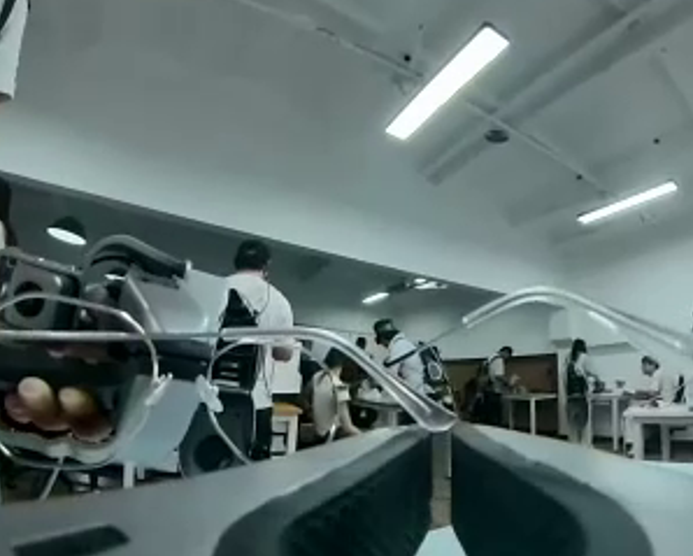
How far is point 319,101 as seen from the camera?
3.639m

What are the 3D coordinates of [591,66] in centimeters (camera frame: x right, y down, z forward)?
(200.5, -184.2, 220.8)

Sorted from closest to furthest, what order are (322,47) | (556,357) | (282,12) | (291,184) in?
(282,12)
(322,47)
(291,184)
(556,357)

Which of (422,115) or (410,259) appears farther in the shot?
(410,259)

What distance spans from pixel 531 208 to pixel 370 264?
255.6 cm

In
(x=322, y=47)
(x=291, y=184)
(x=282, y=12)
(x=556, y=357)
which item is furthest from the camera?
(x=556, y=357)

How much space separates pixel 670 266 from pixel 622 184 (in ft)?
4.244

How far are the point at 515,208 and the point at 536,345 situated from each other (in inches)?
88.24

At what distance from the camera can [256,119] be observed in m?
3.603

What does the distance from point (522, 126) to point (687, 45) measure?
176.2cm

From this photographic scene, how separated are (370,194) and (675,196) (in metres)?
4.003

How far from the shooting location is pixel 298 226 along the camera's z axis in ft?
12.143

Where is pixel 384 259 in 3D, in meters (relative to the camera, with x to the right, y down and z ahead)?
(0.431, -0.212, 4.019)

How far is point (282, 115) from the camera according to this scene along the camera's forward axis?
370.4 cm

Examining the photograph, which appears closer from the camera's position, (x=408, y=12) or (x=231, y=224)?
(x=408, y=12)

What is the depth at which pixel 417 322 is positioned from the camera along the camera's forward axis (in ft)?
20.019

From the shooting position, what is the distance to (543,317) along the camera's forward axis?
16.551ft

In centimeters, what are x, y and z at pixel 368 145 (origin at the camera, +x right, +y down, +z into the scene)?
(22.4, -159.0, 407.8)

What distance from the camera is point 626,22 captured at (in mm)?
1691

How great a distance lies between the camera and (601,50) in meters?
2.085

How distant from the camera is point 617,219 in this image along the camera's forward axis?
13.468 ft

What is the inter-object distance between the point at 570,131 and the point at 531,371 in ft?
12.263

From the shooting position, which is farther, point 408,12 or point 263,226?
point 263,226
